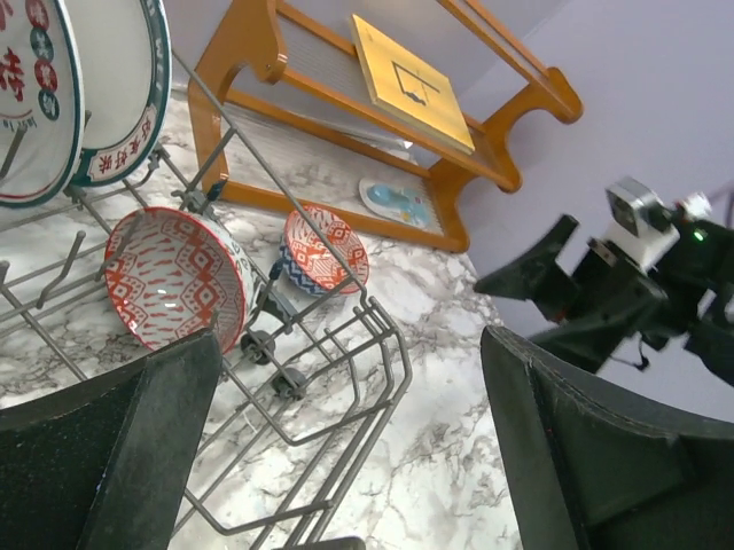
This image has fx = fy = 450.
Are my finger tips less than 20 cm off from the rack near [266, 37]? Yes or no?
Answer:
No.
Check whether the plate near [123, 40] sits less than 20 cm away from the jaw tips. Yes or no?
Answer:
No.
Is it a move to the right to line the TCP up with the red-patterned bowl near [181, 280]? Yes or no?
Answer:
No.
Camera-to-red-patterned bowl near [181, 280] range, in centimeters? Just the number.
Answer:
36.9
